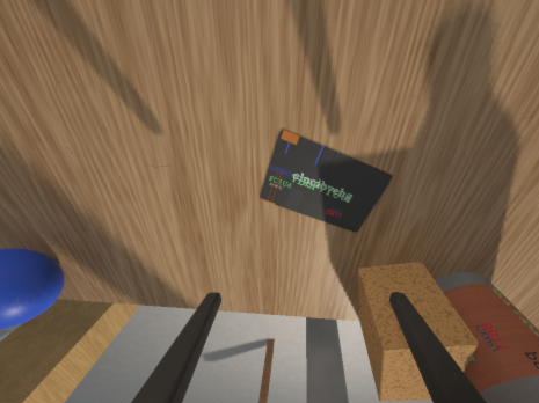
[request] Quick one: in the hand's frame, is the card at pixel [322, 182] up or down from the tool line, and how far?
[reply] Around 51 mm up, I think.
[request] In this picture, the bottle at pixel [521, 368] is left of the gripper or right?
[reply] right
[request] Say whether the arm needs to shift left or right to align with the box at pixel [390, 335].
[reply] right
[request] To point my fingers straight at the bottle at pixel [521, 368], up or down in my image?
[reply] It has to go down to point at the bottle at pixel [521, 368].
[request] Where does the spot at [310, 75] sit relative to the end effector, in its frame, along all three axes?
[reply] To get to the spot at [310, 75]: 2 mm right, 115 mm up and 61 mm forward.
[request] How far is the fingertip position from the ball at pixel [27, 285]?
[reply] 225 mm, roughly.
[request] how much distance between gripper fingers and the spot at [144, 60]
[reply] I'd put it at 166 mm.
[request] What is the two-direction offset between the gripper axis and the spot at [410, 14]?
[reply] Translate 52 mm right and 140 mm up.
